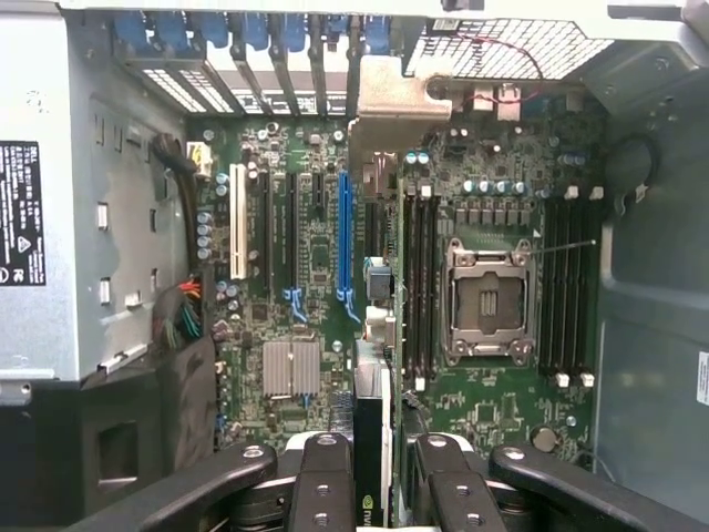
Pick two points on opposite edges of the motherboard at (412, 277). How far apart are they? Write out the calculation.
Real size ≈ 30.6 cm
Endpoints: (215, 277), (597, 277)
Size in the image = 597 - 215 = 382 px
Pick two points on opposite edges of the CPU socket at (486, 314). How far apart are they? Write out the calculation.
Real size ≈ 8.4 cm
Endpoints: (486, 355), (488, 250)
Size in the image = √((488 - 486)² + (355 - 250)²) = 105 px
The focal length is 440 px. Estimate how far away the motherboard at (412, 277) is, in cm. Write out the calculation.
Depth = focal length × real size / size in the image = 440 × 30.6 / 382 = 35.2 cm
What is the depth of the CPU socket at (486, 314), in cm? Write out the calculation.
Depth = focal length × real size / size in the image = 440 × 8.4 / 105 = 35.2 cm
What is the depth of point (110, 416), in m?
0.210
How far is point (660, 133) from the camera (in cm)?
28.4
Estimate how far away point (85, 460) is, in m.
0.202
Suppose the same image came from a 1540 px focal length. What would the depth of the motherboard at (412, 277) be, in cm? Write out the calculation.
Depth = focal length × real size / size in the image = 1540 × 30.6 / 382 = 123.4 cm
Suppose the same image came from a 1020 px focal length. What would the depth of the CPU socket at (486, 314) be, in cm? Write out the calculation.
Depth = focal length × real size / size in the image = 1020 × 8.4 / 105 = 81.6 cm
